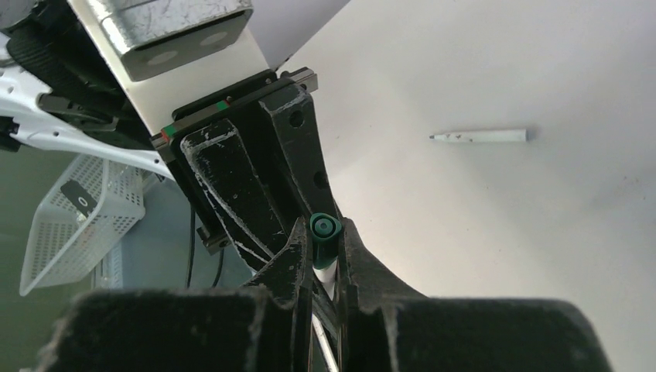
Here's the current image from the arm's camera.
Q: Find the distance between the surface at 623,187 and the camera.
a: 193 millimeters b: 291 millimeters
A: b
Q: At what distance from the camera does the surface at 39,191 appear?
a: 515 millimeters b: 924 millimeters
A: b
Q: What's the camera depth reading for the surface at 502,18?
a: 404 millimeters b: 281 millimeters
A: a
